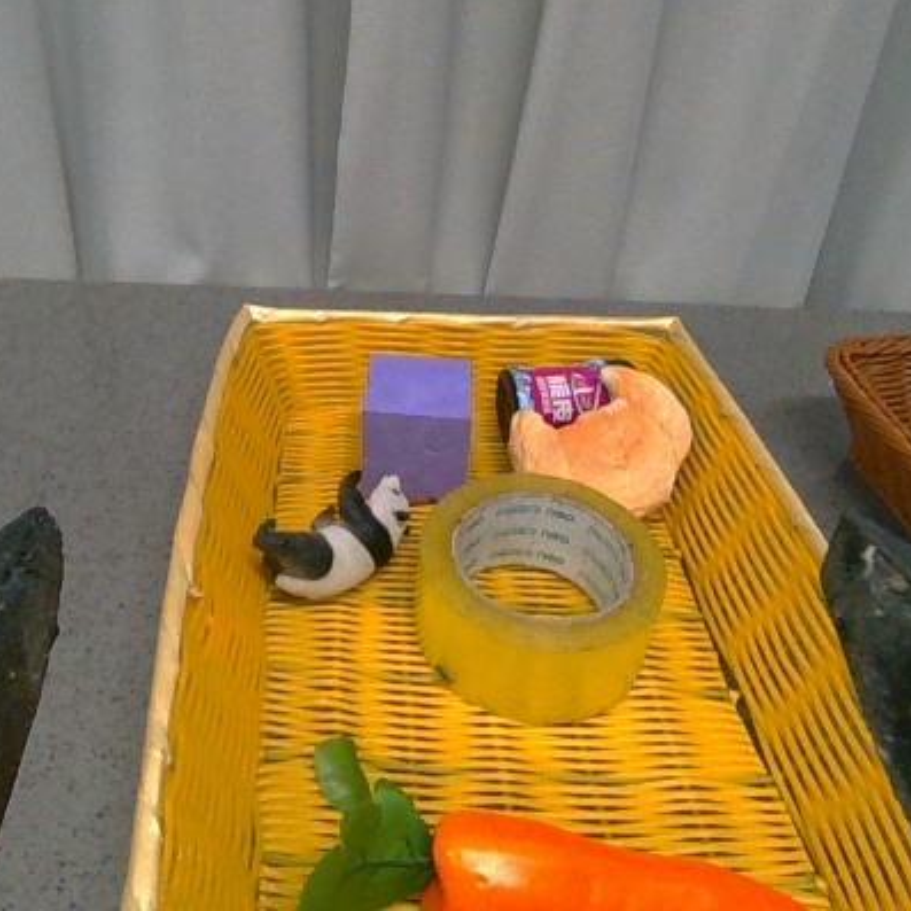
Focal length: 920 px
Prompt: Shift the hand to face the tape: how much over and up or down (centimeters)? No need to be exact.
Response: right by 6; down by 22

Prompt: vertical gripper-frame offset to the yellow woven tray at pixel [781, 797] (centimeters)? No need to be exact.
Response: down by 27

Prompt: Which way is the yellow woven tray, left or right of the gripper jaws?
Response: right

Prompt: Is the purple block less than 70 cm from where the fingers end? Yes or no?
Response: yes

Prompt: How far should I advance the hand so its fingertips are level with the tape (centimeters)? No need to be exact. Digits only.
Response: 18

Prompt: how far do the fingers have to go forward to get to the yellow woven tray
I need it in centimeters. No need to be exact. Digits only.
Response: 16

